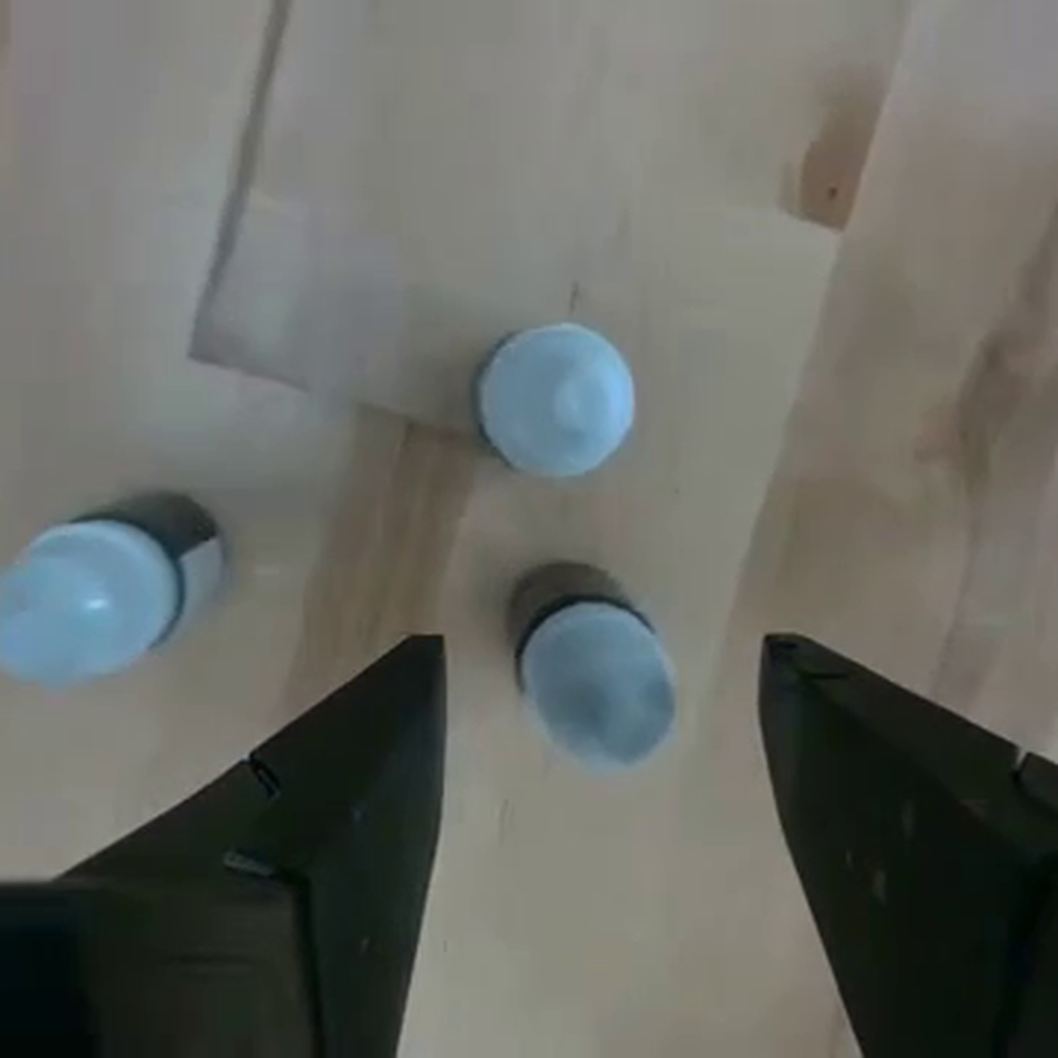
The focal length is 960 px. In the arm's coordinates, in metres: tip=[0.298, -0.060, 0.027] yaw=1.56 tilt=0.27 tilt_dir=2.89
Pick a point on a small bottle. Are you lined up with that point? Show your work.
Small bottle: pixel (110, 583)
Going straight down, the gripper lands at: (623, 688)
Error right in the picture ≈ -0.056 m
Error up in the picture ≈ 0.012 m
Picture right, in the arm's axes = (cos(yaw), sin(yaw)) = (cos(1.56), sin(1.56)) = (0.011, 1.000)
Picture up, in the arm's axes = (-sin(yaw), cos(yaw)) = (-1.000, 0.011)
Move = error right × picture right + error up × picture up = -0.056 × (0.011, 1.000) + 0.012 × (-1.000, 0.011) = (-0.013, -0.056) m
Goal = tip + move = (0.298, -0.060) + (-0.013, -0.056) = (0.285, -0.116) m
Length of the move = √((-0.013)² + (-0.056)²) = 0.057 m
Lined up (within 0.02 m)? 0.057 ≥ 0.02, so no
